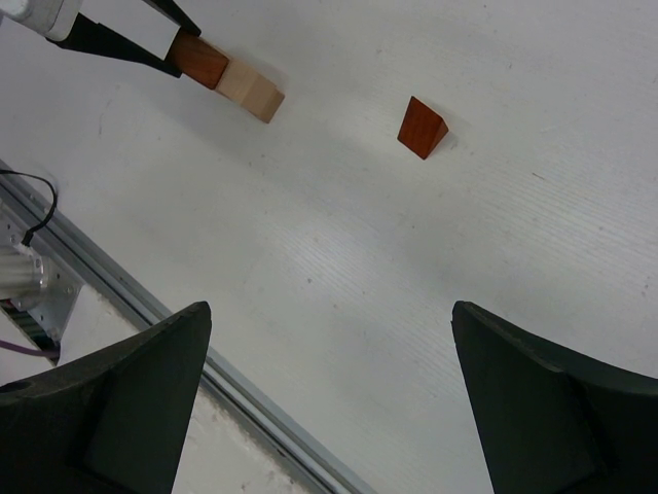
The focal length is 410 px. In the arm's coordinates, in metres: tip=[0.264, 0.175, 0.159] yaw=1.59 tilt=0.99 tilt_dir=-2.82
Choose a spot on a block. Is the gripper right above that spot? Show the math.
Block: pixel (424, 129)
Spot straight below the gripper: (429, 286)
Error right in the picture ~ 0.001 m
Error up in the picture ~ 0.113 m
Picture right, in the arm's axes = (cos(yaw), sin(yaw)) = (cos(1.59), sin(1.59)) = (-0.019, 1.000)
Picture up, in the arm's axes = (-sin(yaw), cos(yaw)) = (-1.000, -0.019)
Move = error right * picture right + error up * picture up = 0.001 * (-0.019, 1.000) + 0.113 * (-1.000, -0.019) = (-0.113, -0.001) m
New position = tip + move = (0.264, 0.175) + (-0.113, -0.001) = (0.151, 0.174) m
Distance to move = sqrt((-0.113)**2 + (-0.001)**2) = 0.113 m
Lined up (within 0.02 m)? 0.113 >= 0.02, so no
